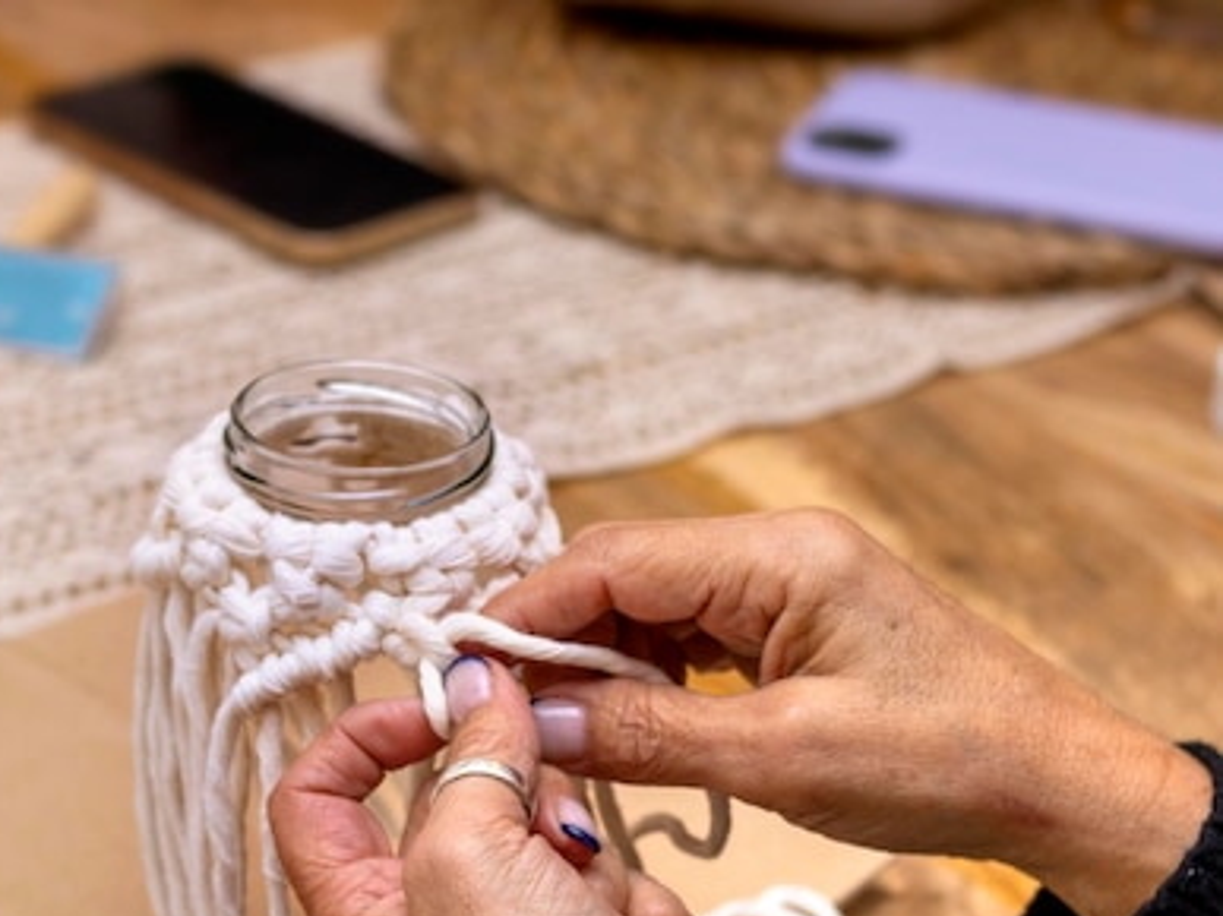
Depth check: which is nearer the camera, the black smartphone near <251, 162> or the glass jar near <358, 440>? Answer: glass jar
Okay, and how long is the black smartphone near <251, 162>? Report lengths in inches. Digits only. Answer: 5.9
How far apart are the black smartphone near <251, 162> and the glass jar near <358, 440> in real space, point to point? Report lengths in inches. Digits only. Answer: 16.1
